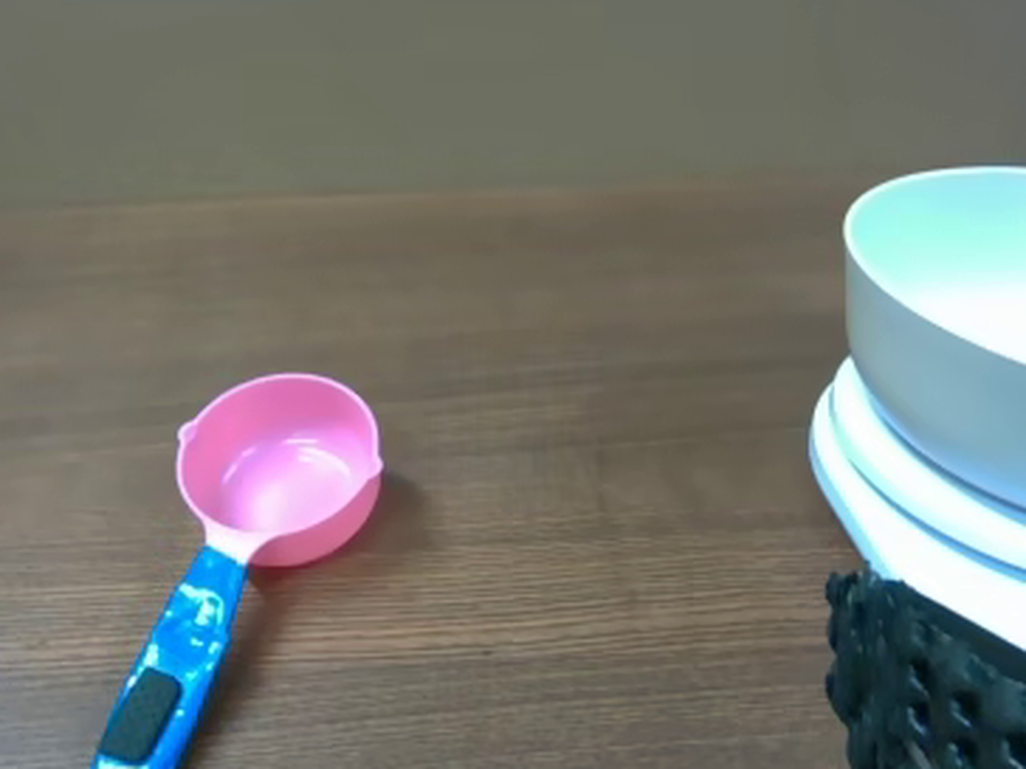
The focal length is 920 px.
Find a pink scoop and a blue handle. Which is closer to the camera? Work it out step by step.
Pink scoop: at (283, 463), depth ~ 35.8 cm
Blue handle: at (156, 714), depth ~ 26.1 cm
Comparison: 26.1 < 35.8
Answer: blue handle
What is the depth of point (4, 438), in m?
0.402
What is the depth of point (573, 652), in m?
0.295
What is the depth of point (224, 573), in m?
0.295
